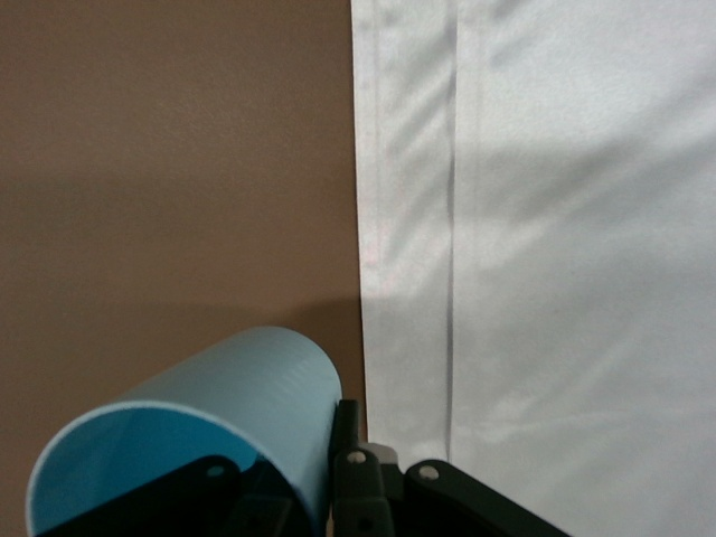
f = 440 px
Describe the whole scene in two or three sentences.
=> A black gripper holds the side of a light blue, cup-like object at the bottom of the view. Behind it, the left part of the background is a plain brown surface, while the right part is covered by a white, slightly shiny sheet with a vertical crease or seam. Soft shadows fall across both surfaces.
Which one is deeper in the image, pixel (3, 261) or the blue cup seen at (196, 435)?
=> Pixel (3, 261)
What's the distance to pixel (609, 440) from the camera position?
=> Roughly 0.224 metres
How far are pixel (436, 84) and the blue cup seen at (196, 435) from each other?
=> Roughly 0.180 metres
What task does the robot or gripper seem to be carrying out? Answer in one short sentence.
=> It seems to be gripping a cup by its wall to pick it up or move it.
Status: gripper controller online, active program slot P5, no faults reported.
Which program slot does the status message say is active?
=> Slot P5
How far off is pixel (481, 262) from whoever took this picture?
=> Roughly 0.203 metres
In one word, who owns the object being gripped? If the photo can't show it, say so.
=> Unknown
